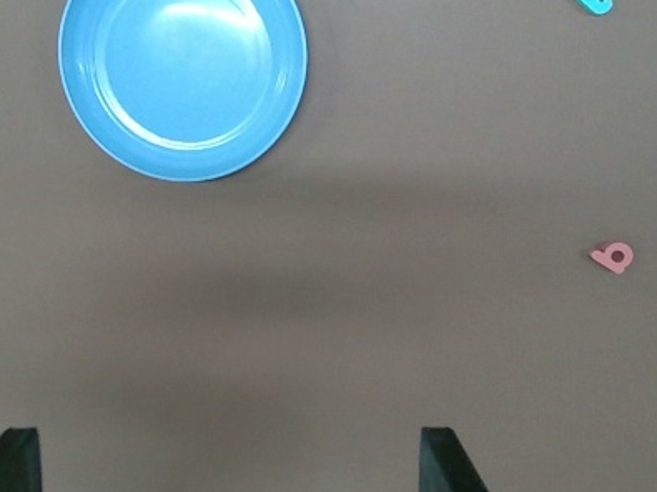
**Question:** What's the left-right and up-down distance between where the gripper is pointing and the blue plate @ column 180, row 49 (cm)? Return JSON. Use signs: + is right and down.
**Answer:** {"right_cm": -6.6, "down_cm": -15.1}

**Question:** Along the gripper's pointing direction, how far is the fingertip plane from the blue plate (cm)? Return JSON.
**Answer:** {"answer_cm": 37.4}

